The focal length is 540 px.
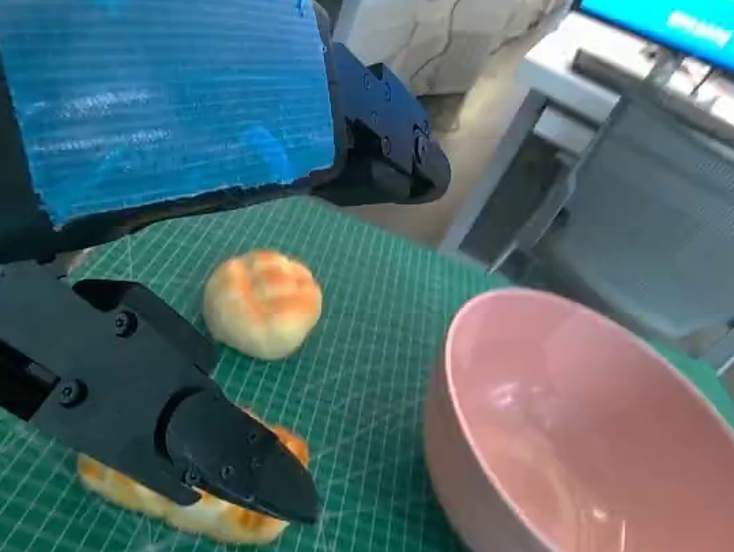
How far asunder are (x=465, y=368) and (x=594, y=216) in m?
0.920

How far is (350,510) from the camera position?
0.971ft

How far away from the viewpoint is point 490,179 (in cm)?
164.3

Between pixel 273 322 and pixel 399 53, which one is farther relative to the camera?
pixel 399 53

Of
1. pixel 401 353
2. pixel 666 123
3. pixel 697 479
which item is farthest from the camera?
pixel 666 123

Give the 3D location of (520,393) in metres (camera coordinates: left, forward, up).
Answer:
(-0.109, 0.383, -0.083)

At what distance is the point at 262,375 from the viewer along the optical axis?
34.1 cm

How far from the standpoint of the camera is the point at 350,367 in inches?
14.82

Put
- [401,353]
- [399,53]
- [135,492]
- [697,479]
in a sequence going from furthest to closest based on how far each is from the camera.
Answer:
[399,53]
[401,353]
[697,479]
[135,492]

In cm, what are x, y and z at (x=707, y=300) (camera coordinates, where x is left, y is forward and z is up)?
(-66.4, 106.4, -4.8)

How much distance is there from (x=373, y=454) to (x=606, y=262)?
0.977 m

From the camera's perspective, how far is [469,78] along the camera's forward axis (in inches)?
131.31

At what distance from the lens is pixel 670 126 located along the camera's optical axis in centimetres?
99.2

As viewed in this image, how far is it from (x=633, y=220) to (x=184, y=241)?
0.973m

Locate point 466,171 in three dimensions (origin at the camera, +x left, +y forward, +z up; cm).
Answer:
(-45.3, 246.4, 48.0)

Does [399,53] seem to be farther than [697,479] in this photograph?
Yes

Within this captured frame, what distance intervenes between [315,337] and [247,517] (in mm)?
160

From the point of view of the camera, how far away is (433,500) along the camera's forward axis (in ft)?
1.056

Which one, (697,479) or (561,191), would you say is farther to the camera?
(561,191)

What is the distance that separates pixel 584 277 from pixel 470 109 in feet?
7.153

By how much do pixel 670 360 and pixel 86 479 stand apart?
0.540 meters

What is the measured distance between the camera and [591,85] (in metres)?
1.171

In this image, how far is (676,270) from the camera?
1.075 meters
